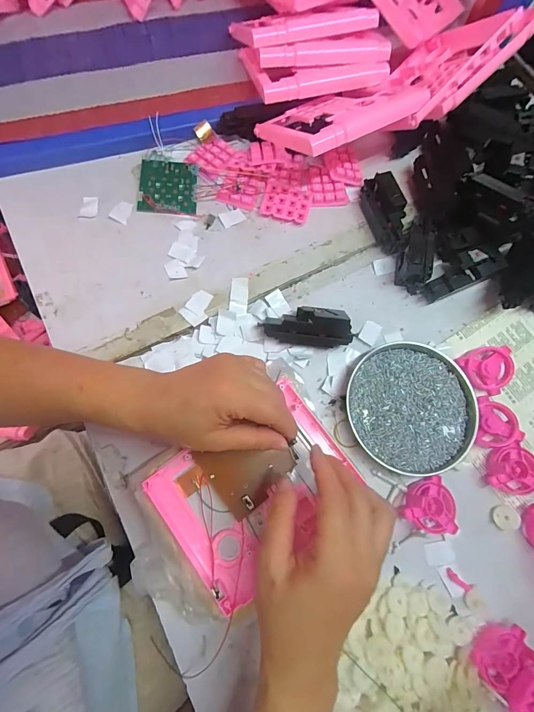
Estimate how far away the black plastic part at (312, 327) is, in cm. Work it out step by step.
Edge pixels: (259, 324), (352, 332)
True size ~ 10.4 cm
Size in pixels = sqrt((352 - 259)**2 + (332 - 324)**2) = 93 px
Focal length ~ 340 px
Depth = focal length * true size / size in pixels = 340 * 10.4 / 93 = 38.0 cm
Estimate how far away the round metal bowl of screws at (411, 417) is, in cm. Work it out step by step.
Edge pixels: (411, 342), (411, 478)
True size ~ 14.7 cm
Size in pixels = 478 - 342 = 136 px
Depth = focal length * true size / size in pixels = 340 * 14.7 / 136 = 36.8 cm
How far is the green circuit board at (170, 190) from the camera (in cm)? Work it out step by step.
Edge pixels: (138, 186), (196, 186)
True size ~ 7.2 cm
Size in pixels = 196 - 138 = 58 px
Depth = focal length * true size / size in pixels = 340 * 7.2 / 58 = 42.2 cm
